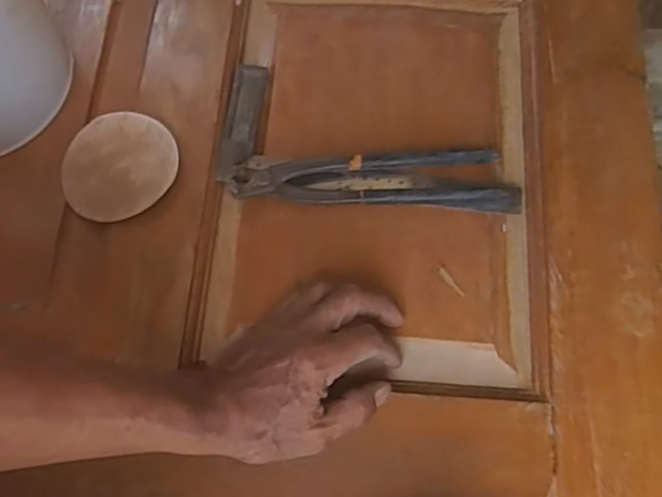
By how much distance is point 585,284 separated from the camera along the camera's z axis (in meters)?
0.481

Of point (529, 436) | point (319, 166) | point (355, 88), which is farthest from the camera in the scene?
point (355, 88)

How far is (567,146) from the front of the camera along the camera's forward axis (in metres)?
0.527

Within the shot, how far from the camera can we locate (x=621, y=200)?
1.675 feet

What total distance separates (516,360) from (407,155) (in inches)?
7.21

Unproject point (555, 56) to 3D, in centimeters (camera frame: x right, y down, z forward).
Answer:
(20.3, -17.4, 56.3)

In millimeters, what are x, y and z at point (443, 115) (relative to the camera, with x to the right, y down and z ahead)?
(99, -117, 547)

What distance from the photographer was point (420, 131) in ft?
1.790

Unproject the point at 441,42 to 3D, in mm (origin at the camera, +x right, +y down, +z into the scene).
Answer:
(101, -189, 568)

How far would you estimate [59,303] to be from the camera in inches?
17.89

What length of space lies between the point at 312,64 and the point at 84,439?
14.29 inches

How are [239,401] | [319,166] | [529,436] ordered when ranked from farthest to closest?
[319,166]
[529,436]
[239,401]

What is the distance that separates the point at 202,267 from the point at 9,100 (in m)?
0.193

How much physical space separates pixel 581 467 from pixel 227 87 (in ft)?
1.345

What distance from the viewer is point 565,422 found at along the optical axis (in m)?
0.446

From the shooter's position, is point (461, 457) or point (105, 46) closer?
point (461, 457)

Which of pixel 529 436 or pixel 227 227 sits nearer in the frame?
pixel 529 436

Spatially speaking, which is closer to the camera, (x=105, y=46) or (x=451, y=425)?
(x=451, y=425)

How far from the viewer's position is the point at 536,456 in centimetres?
43.6

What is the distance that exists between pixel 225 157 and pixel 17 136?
16.7 cm

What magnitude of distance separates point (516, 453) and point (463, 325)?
9.8 centimetres

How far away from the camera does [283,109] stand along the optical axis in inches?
21.18

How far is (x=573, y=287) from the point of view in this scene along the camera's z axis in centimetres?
47.9
